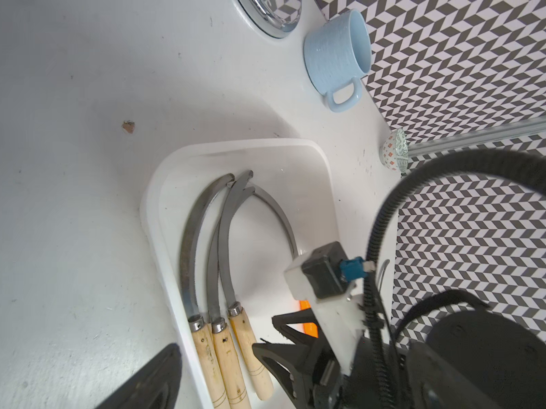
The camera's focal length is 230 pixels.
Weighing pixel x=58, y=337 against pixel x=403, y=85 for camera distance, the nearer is pixel x=58, y=337.
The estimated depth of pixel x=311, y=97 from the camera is 438 millimeters.
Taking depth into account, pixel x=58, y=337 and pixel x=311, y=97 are 452 millimeters apart.
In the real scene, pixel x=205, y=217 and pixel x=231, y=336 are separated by 136 millimeters, point to point.
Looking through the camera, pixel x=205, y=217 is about 273 millimeters away.
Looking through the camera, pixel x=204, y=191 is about 274 millimeters away.
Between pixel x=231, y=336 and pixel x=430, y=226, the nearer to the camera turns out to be pixel x=231, y=336.
